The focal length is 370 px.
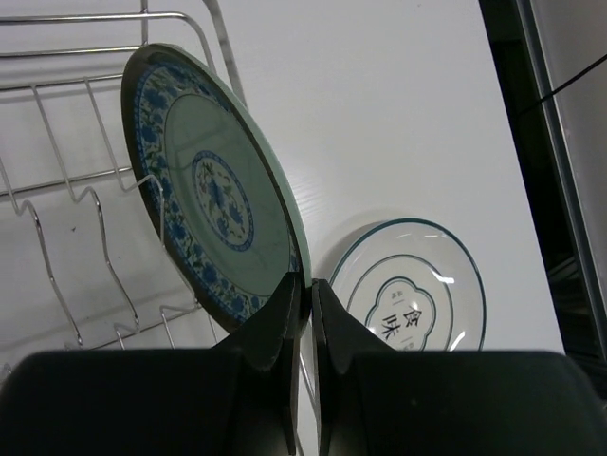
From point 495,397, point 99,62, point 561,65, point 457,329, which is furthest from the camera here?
point 561,65

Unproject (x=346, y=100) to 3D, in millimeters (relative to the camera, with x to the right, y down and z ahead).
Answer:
(35, -127, 359)

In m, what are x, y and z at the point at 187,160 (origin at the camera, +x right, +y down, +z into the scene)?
(-0.064, -0.038, 0.193)

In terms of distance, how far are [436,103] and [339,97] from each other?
124 mm

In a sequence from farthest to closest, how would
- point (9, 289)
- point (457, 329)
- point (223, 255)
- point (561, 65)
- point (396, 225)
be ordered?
point (561, 65) → point (457, 329) → point (396, 225) → point (9, 289) → point (223, 255)

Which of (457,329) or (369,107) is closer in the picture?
(369,107)

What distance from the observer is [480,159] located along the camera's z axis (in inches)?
17.05

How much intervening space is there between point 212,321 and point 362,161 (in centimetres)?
20.2

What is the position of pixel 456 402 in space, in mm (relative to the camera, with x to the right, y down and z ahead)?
(12, 14, 31)

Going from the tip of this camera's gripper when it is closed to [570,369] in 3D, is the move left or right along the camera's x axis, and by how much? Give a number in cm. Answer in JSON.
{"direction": "right", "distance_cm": 2.6}

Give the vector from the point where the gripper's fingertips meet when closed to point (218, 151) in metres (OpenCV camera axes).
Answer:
(-0.039, -0.058, 0.020)

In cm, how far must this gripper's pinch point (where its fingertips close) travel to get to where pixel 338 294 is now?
20.0

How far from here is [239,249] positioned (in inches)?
7.42

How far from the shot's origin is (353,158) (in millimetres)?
360

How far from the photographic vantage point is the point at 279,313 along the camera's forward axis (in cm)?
10.4

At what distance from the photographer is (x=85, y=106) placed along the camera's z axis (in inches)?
10.47

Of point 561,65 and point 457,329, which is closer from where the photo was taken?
point 457,329

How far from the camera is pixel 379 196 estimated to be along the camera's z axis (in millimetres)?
371

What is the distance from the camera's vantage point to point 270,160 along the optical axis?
4.98 inches

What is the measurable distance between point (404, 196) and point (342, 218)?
0.253 feet

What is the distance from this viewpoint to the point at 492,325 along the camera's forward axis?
43.2 cm

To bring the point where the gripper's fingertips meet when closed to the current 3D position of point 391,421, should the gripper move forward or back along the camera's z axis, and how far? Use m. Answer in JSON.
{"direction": "back", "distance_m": 0.114}

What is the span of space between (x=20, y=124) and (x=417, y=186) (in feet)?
1.12

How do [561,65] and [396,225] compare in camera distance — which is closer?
[396,225]

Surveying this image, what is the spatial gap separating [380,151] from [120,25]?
0.24m

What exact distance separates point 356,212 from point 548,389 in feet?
1.08

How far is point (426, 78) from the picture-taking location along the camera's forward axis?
15.87 inches
